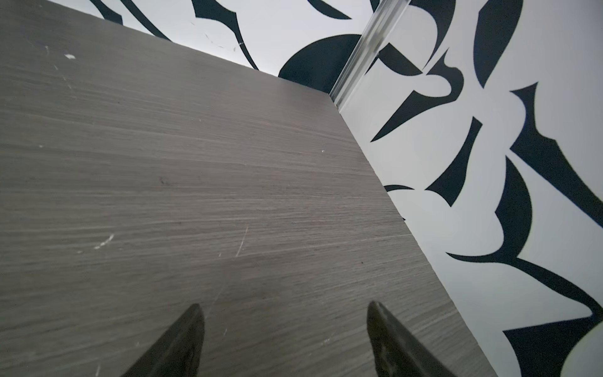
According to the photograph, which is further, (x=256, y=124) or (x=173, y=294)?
(x=256, y=124)

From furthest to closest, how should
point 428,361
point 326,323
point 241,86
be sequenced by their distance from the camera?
point 241,86 > point 326,323 > point 428,361

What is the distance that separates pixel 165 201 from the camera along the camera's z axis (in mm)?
174

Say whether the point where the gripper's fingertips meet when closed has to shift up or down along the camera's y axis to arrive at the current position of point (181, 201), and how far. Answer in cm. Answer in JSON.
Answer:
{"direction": "up", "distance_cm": 3.9}

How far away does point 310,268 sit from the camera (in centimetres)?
19.6

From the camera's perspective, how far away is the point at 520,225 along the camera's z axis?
0.795ft

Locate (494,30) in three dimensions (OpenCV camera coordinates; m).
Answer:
(0.249, -0.182, 0.262)

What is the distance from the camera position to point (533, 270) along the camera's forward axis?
234mm

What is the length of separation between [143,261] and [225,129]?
0.166 m

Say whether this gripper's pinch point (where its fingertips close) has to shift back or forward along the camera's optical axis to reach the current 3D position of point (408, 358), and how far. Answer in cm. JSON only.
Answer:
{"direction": "back", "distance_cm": 3.1}

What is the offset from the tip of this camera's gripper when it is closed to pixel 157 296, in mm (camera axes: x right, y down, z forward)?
(-87, 16, 41)

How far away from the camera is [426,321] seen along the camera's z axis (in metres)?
0.220

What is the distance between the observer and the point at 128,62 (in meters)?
0.269

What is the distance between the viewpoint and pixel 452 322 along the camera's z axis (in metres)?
0.237

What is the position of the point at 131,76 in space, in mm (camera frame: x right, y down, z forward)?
(-196, -124, 253)

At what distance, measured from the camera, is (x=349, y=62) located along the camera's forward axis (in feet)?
1.525

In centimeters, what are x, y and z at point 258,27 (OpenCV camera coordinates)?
(-6.3, -26.3, 37.2)

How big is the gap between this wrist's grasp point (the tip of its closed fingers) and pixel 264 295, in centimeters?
7.9

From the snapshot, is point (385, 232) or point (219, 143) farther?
point (385, 232)

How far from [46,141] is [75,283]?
11.3 centimetres

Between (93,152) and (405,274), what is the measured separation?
33.2cm

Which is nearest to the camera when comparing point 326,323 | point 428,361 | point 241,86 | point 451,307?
point 428,361

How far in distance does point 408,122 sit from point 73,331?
1.447 feet

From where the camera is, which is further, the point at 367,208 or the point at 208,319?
the point at 367,208

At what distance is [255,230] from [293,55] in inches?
14.42

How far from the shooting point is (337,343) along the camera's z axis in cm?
16.6

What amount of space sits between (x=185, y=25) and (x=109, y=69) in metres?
0.163
